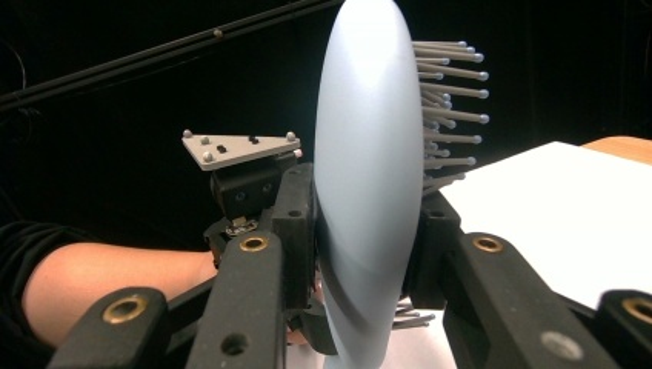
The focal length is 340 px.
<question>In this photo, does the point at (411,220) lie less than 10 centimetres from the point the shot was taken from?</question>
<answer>Yep</answer>
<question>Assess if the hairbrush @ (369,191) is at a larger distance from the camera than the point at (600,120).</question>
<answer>Nope</answer>
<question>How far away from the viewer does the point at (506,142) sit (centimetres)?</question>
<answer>122.8 centimetres from the camera.</answer>
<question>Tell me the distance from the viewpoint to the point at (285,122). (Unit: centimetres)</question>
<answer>It's about 97.8 centimetres away.</answer>
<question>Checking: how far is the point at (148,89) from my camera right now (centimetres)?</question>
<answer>It's 87.6 centimetres away.</answer>
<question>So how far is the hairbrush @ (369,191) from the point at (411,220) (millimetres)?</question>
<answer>Roughly 12 millimetres in a straight line.</answer>
